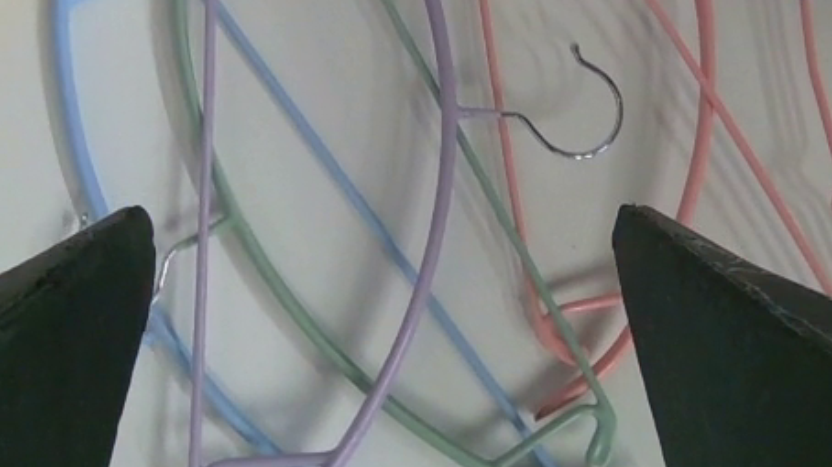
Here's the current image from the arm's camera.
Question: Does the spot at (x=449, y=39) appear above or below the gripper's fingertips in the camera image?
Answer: Above.

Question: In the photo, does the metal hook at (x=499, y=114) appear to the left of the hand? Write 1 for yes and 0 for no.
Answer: 0

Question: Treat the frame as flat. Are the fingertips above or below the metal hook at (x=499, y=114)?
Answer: Below.

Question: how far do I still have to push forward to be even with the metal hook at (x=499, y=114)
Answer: Roughly 18 cm.

